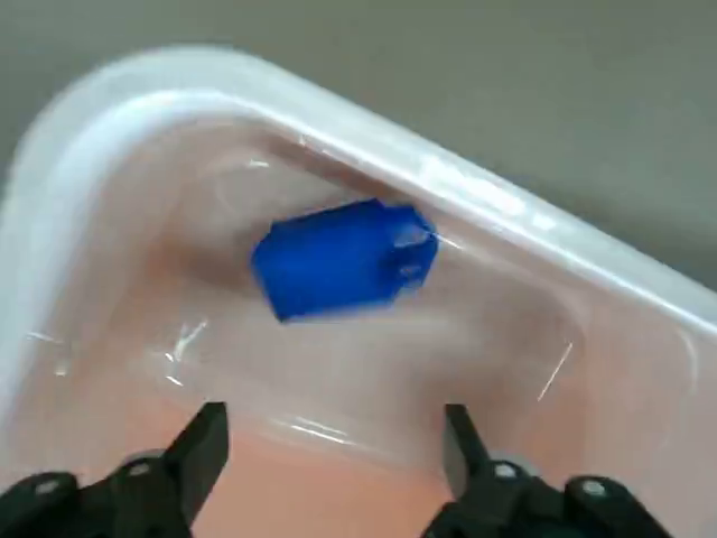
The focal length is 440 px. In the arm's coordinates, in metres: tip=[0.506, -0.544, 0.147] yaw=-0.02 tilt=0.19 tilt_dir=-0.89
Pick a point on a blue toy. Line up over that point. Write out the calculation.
Blue toy: at (346, 260)
Going straight down, the gripper lands at: (327, 313)
Gap right in the image: about 0.011 m
Gap up in the image: about 0.033 m
Image right, in the arm's axes = (cos(yaw), sin(yaw)) = (cos(-0.02), sin(-0.02)) = (1.000, -0.020)
Image up, in the arm's axes = (-sin(yaw), cos(yaw)) = (0.020, 1.000)
Move = gap right * image right + gap up * image up = 0.011 * (1.000, -0.020) + 0.033 * (0.020, 1.000) = (0.012, 0.033) m
Target = tip + move = (0.506, -0.544) + (0.012, 0.033) = (0.518, -0.511) m
Distance to move = sqrt(0.012^2 + 0.033^2) = 0.035 m
Already lined up (within 0.02 m)? 0.035 >= 0.02, so no
